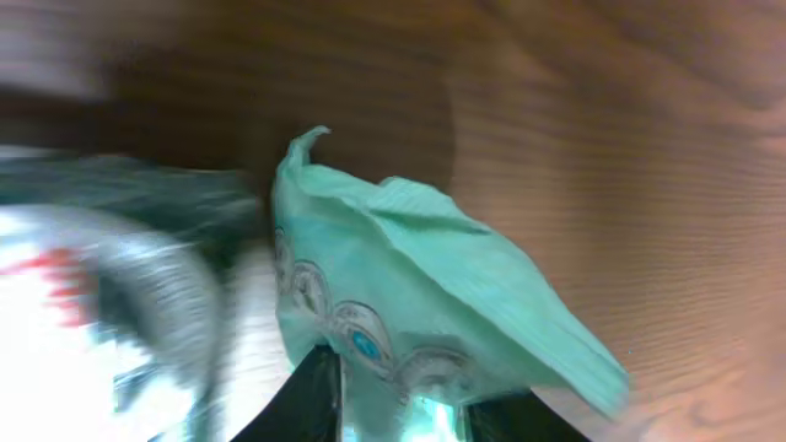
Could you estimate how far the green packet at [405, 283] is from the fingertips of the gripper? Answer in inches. It's 1.2 inches.
